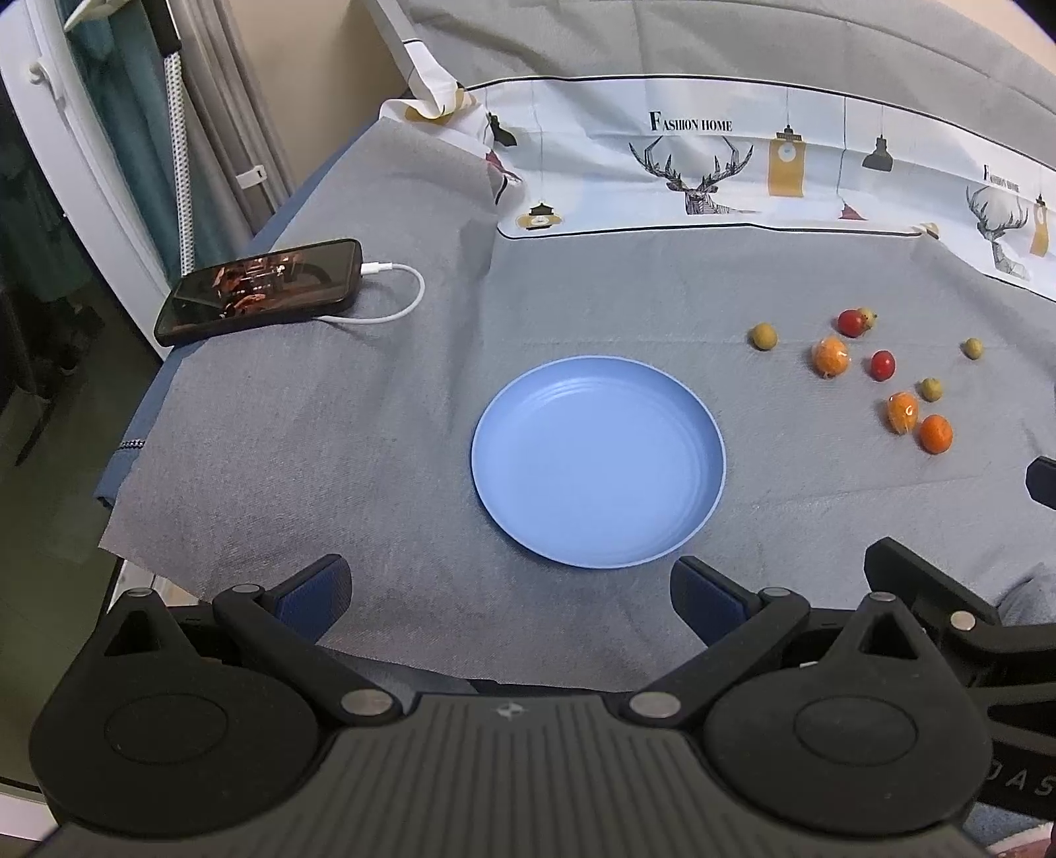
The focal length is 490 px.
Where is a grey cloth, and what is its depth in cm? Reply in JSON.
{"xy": [295, 442], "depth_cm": 26.5}
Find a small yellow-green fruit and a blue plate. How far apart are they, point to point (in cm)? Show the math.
Small yellow-green fruit: pixel (764, 338), depth: about 45.1 cm
Blue plate: pixel (599, 460), depth: about 39.3 cm
Gap in the image plane: about 22.3 cm
Depth gap = 45.1 - 39.3 = 5.8 cm
Distance = sqrt(gap in the image plane^2 + depth gap^2) = sqrt(22.3^2 + 5.8^2) = 23.0 cm
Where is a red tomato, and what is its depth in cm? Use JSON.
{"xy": [882, 367], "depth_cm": 40.4}
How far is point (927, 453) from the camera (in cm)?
35.8
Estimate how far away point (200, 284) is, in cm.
31.4
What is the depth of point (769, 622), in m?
0.080
